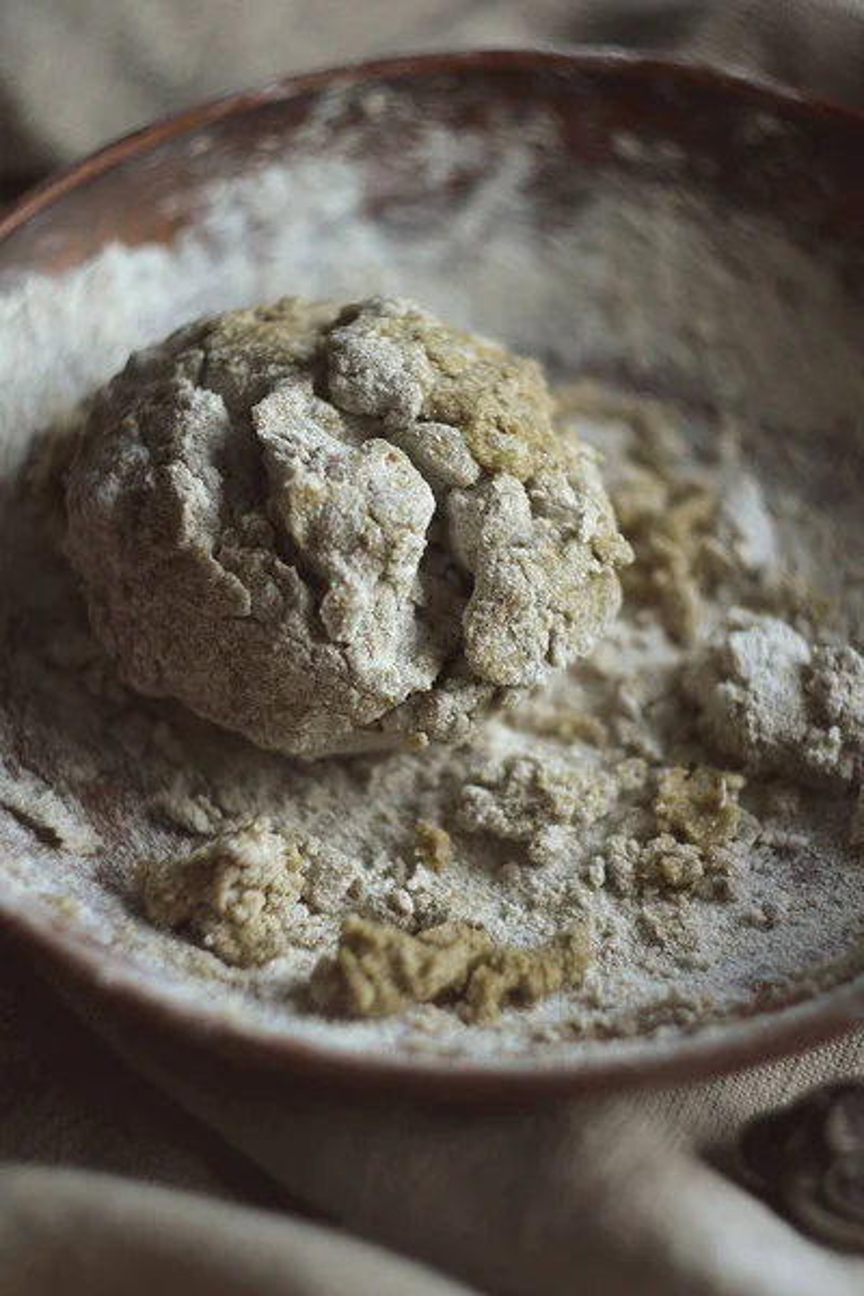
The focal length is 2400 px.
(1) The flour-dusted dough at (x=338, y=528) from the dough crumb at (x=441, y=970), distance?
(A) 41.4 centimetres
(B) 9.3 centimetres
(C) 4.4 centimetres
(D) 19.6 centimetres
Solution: B
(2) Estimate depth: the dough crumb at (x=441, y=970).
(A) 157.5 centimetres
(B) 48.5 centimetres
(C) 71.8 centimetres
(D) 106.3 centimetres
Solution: B
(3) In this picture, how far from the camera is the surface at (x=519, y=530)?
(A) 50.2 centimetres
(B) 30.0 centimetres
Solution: A
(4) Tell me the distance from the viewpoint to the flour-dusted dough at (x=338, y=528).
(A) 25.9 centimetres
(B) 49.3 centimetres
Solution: B
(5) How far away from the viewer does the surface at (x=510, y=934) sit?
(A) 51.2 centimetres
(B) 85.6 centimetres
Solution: A
